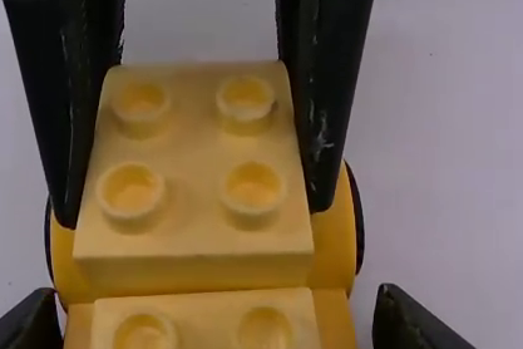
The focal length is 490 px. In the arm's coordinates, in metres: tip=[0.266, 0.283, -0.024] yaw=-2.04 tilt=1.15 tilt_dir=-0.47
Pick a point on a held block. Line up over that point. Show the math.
Held block: at (190, 205)
Where the gripper would land: (219, 315)
Gap right in the image: about -0.004 m
Gap up in the image: about 0.004 m
Image right, in the arm's axes = (cos(yaw), sin(yaw)) = (cos(-2.04), sin(-2.04)) = (-0.452, -0.892)
Image up, in the arm's axes = (-sin(yaw), cos(yaw)) = (0.892, -0.452)
Move = gap right * image right + gap up * image up = -0.004 * (-0.452, -0.892) + 0.004 * (0.892, -0.452) = (0.005, 0.002) m
New position = tip + move = (0.266, 0.283) + (0.005, 0.002) = (0.271, 0.285) m
Length of the move = sqrt(0.005^2 + 0.002^2) = 0.005 m
Lined up already (within 0.02 m)? 0.005 < 0.02, so yes
